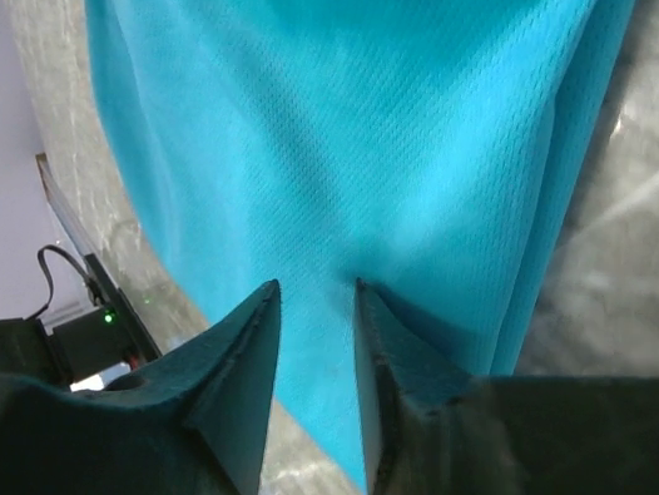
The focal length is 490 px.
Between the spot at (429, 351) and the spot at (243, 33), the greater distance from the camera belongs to the spot at (243, 33).
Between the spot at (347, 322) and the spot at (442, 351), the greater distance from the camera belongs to the spot at (347, 322).
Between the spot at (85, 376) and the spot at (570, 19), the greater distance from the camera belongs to the spot at (85, 376).
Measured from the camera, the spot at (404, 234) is 12.2cm away.
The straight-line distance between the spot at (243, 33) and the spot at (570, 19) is 9.1cm.
